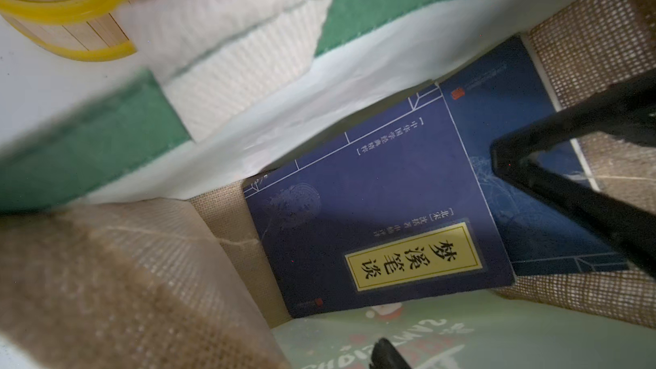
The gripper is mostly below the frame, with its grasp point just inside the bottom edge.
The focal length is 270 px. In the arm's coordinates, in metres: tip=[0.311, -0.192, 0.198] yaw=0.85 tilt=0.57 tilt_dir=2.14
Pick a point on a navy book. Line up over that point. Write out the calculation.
Navy book: pixel (376, 228)
Going straight down, the gripper lands at: (263, 266)
Offset right in the image ~ 0.080 m
Offset up in the image ~ 0.037 m
Image right, in the arm's axes = (cos(yaw), sin(yaw)) = (cos(0.85), sin(0.85)) = (0.660, 0.751)
Image up, in the arm's axes = (-sin(yaw), cos(yaw)) = (-0.751, 0.660)
Move = offset right * image right + offset up * image up = 0.080 * (0.660, 0.751) + 0.037 * (-0.751, 0.660) = (0.025, 0.085) m
Goal = tip + move = (0.311, -0.192) + (0.025, 0.085) = (0.336, -0.107) m
Distance to move = sqrt(0.025**2 + 0.085**2) = 0.089 m
Already lined up (within 0.02 m)? 0.089 >= 0.02, so no
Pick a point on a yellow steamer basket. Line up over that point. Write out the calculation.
Yellow steamer basket: pixel (74, 28)
Going straight down, the gripper lands at: (263, 266)
Offset right in the image ~ -0.154 m
Offset up in the image ~ 0.187 m
Image right, in the arm's axes = (cos(yaw), sin(yaw)) = (cos(0.85), sin(0.85)) = (0.660, 0.751)
Image up, in the arm's axes = (-sin(yaw), cos(yaw)) = (-0.751, 0.660)
Move = offset right * image right + offset up * image up = -0.154 * (0.660, 0.751) + 0.187 * (-0.751, 0.660) = (-0.242, 0.008) m
Goal = tip + move = (0.311, -0.192) + (-0.242, 0.008) = (0.069, -0.184) m
Distance to move = sqrt((-0.242)**2 + 0.008**2) = 0.242 m
Already lined up (within 0.02 m)? 0.242 >= 0.02, so no
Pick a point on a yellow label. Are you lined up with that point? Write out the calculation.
Yellow label: pixel (432, 254)
Going straight down, the gripper lands at: (263, 266)
Offset right in the image ~ 0.113 m
Offset up in the image ~ 0.020 m
Image right, in the arm's axes = (cos(yaw), sin(yaw)) = (cos(0.85), sin(0.85)) = (0.660, 0.751)
Image up, in the arm's axes = (-sin(yaw), cos(yaw)) = (-0.751, 0.660)
Move = offset right * image right + offset up * image up = 0.113 * (0.660, 0.751) + 0.020 * (-0.751, 0.660) = (0.060, 0.098) m
Goal = tip + move = (0.311, -0.192) + (0.060, 0.098) = (0.371, -0.094) m
Distance to move = sqrt(0.060**2 + 0.098**2) = 0.115 m
Lined up (within 0.02 m)? 0.115 >= 0.02, so no
